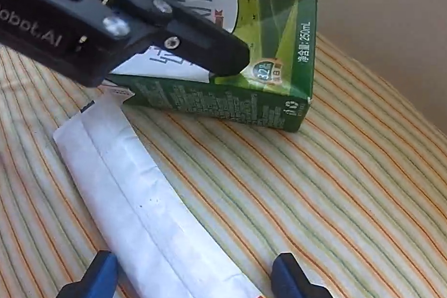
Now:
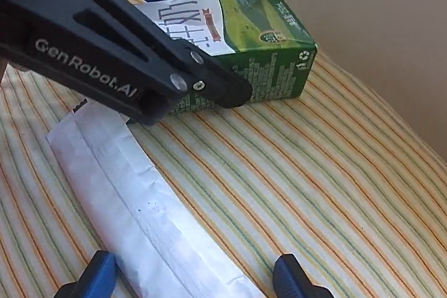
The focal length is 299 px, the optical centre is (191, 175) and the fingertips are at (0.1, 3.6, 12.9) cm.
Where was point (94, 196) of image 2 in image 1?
[97, 191]
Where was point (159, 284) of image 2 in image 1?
[157, 279]
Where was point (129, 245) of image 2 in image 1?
[130, 240]
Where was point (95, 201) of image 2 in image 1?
[98, 197]
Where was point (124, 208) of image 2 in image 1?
[126, 203]
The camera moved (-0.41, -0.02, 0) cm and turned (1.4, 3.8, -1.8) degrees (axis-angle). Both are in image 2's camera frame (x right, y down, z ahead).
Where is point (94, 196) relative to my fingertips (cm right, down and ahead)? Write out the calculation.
In image 1: (97, 191)
Lens distortion: too large to triangulate
Estimated depth ≈ 13.5 cm
Right of the camera ≈ -4.6 cm
Down from the camera ≈ 1.0 cm
Offset = (right, down, depth) - fingertips = (-4.6, 1.0, 13.5) - (0.1, 3.6, 12.9) = (-4.7, -2.6, 0.6) cm
Would closing now pinch that exact spot? no
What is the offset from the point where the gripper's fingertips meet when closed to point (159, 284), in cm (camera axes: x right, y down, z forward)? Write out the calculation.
In image 1: (157, 279)
Lens distortion: too large to triangulate
Estimated depth ≈ 11.4 cm
Right of the camera ≈ -1.3 cm
Down from the camera ≈ 4.4 cm
Offset = (right, down, depth) - fingertips = (-1.3, 4.4, 11.4) - (0.1, 3.6, 12.9) = (-1.4, 0.8, -1.5) cm
Would closing now pinch that exact spot? yes
